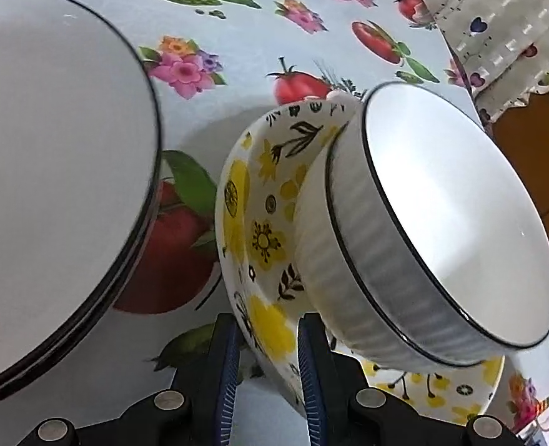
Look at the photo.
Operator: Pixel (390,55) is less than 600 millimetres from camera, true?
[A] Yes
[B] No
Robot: [A]
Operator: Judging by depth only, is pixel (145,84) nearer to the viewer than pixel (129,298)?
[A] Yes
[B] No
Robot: [A]
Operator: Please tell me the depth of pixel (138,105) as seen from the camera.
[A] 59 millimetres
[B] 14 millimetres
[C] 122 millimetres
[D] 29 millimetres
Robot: [C]
